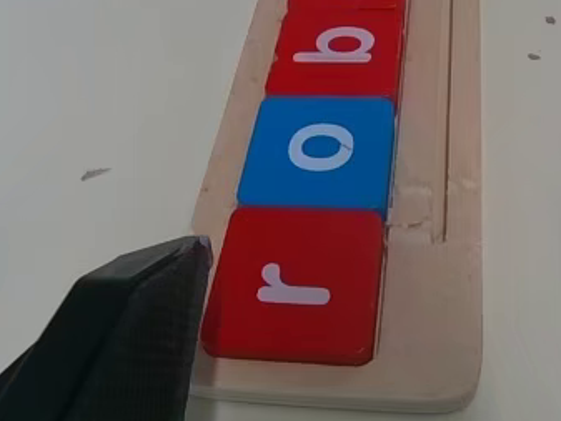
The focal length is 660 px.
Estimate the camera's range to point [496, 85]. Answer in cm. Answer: About 15.6 cm from the camera.
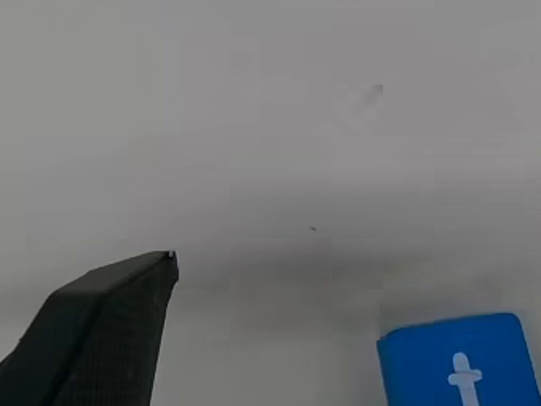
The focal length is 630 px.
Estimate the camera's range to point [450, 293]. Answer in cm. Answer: About 15.3 cm from the camera.
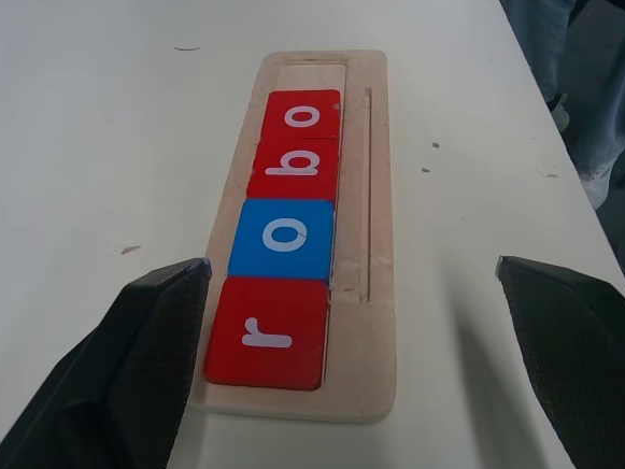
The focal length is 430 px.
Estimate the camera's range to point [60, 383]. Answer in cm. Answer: About 6.1 cm from the camera.
